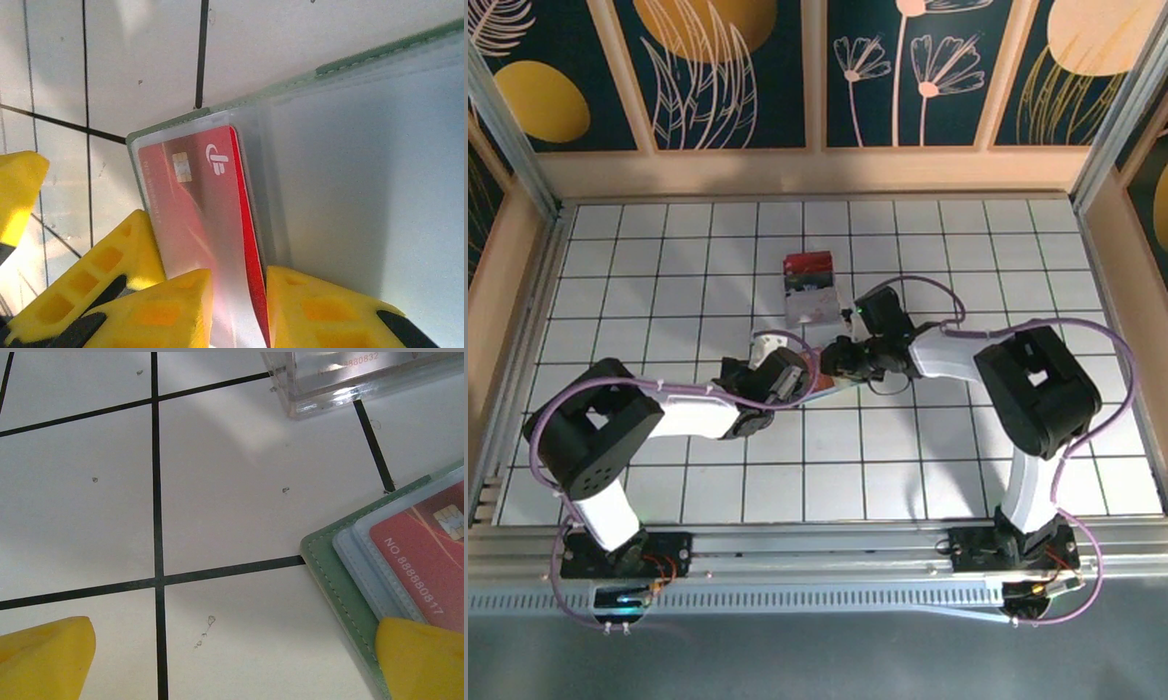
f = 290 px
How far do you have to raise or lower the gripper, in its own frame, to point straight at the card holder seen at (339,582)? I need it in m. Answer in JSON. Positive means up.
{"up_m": 0.007}

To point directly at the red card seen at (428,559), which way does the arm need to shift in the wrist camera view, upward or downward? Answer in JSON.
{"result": "up"}

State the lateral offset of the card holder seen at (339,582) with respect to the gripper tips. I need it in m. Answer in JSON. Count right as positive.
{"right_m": 0.039}

